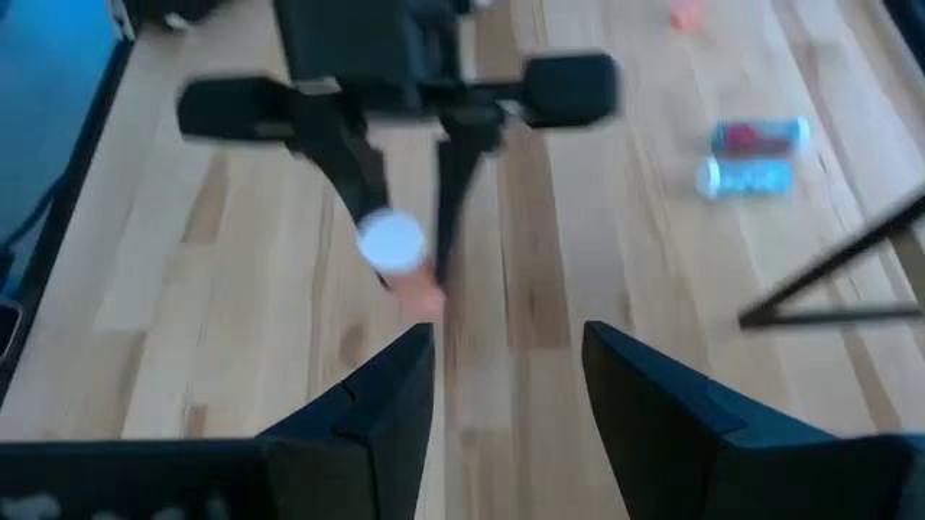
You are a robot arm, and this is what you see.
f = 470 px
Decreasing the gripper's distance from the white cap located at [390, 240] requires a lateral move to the left.
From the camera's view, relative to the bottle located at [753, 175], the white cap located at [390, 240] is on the left.
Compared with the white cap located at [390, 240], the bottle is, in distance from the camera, farther.
